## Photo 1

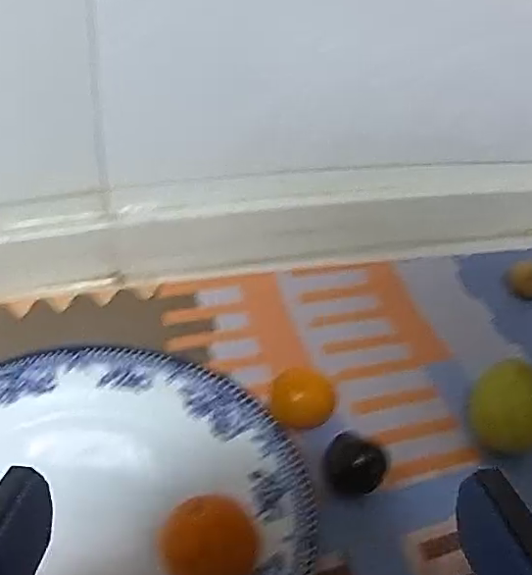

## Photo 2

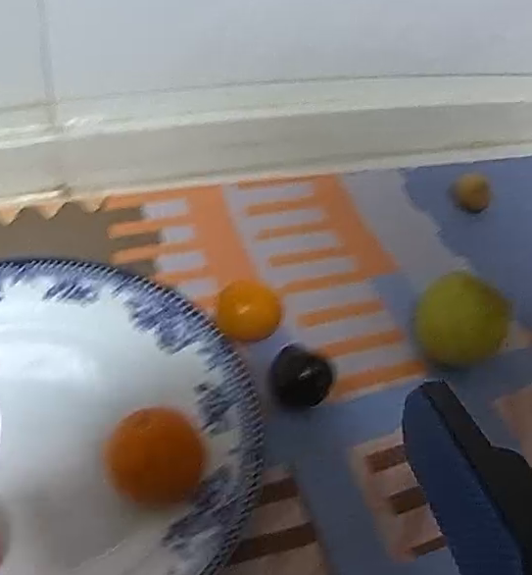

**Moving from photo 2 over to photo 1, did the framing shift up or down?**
up

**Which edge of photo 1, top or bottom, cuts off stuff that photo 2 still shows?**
bottom

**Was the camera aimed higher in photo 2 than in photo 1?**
no

